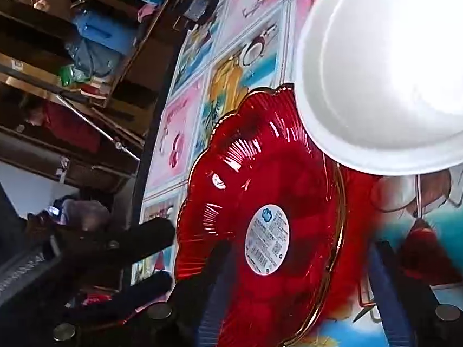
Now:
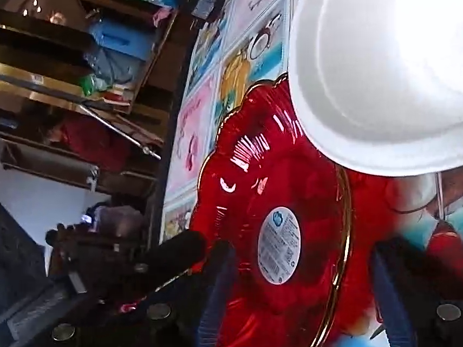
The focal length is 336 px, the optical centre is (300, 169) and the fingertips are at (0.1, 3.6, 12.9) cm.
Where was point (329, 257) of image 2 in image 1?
[316, 251]
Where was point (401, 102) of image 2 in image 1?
[393, 116]
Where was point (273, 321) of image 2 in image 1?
[259, 309]
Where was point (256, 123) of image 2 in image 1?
[252, 126]
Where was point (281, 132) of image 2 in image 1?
[275, 136]
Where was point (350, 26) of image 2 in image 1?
[352, 47]
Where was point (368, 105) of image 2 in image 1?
[364, 117]
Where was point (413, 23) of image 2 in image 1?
[407, 48]
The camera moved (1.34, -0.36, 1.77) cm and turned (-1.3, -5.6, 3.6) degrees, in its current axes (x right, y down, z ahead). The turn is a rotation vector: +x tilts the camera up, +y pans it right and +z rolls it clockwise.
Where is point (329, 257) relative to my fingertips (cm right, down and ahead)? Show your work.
In image 1: (316, 251)
Lens distortion: small
With the camera's turn undone = (316, 251) rotated by (1.3, 5.6, -3.6) degrees = (354, 242)
Parallax in x = 354 - 329 = 25 px
Pixels from centre = 354 - 300 = 54 px
Depth = (focal length × move right - pixels from centre × move ahead) / parallax = (336 × 1.34 - 54 × 1.77) / 25 = (450.24 - 95.58) / 25 = 354.66 / 25 = 14.2 cm
Right of the camera = (x - centre x) × depth / focal length = (329 - 300) × 14.2 / 336 = 1.2 cm
Down from the camera = (y - centre y) × depth / focal length = (257 - 169) × 14.2 / 336 = 3.7 cm
Offset = (right, down, depth) - fingertips = (1.2, 3.7, 14.2) - (0.1, 3.6, 12.9) = (1.1, 0.1, 1.3) cm
Between the fingers? maybe
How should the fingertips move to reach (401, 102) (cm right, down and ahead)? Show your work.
In image 1: (393, 116)
Lens distortion: too large to triangulate
Depth ≈ 11.5 cm
Right of the camera ≈ 3.6 cm
Down from the camera ≈ -2.4 cm
Offset = (right, down, depth) - fingertips = (3.6, -2.4, 11.5) - (0.1, 3.6, 12.9) = (3.5, -6.0, -1.4) cm
Between the fingers? no
